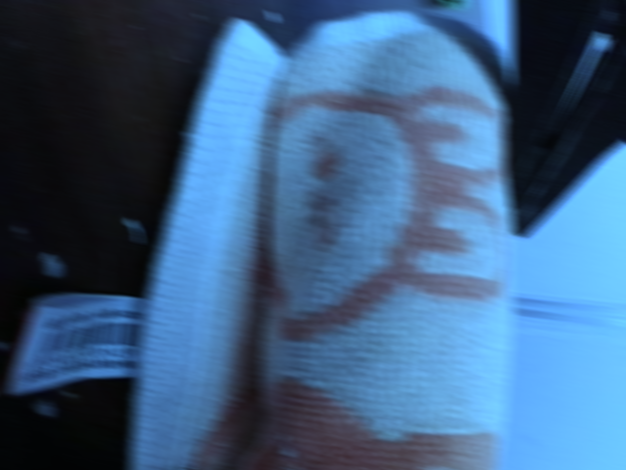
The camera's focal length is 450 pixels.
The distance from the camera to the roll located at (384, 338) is 2.7 in.
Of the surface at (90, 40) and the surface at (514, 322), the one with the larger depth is the surface at (514, 322).
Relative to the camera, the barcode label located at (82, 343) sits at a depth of 2.6 in.
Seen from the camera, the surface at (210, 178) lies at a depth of 3.2 in.
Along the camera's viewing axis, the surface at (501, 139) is 3.2 in out.
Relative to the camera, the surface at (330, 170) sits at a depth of 3.2 in.
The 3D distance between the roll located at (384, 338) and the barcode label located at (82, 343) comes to 2.0 in.
